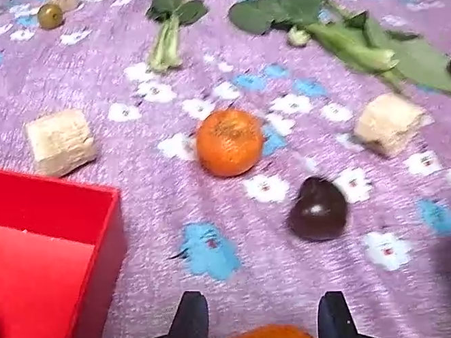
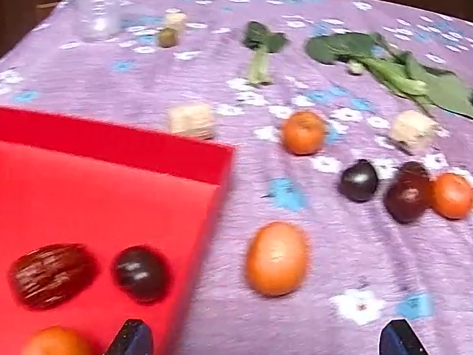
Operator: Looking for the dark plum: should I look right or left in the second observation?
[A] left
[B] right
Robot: [A] left
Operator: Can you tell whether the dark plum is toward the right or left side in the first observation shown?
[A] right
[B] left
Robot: [A] right
